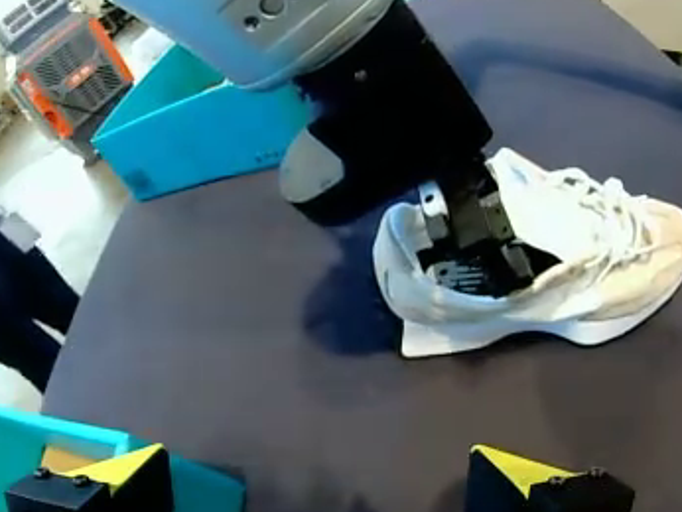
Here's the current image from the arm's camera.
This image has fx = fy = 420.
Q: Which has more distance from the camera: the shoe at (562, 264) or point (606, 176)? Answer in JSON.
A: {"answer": "point (606, 176)"}
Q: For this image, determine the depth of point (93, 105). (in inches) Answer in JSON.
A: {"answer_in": 104.3}
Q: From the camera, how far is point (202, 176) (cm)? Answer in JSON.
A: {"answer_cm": 58.5}
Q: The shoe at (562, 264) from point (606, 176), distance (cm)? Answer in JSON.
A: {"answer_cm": 23.0}
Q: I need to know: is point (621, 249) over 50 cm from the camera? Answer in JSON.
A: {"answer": false}
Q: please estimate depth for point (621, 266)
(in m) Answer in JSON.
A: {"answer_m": 0.260}
